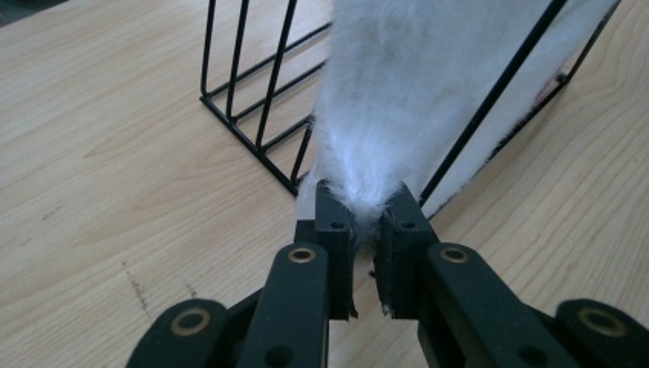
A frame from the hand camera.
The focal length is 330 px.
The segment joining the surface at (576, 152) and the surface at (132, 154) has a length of 267 mm.
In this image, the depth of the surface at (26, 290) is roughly 162 mm.
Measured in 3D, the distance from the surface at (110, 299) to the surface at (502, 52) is 192 mm.
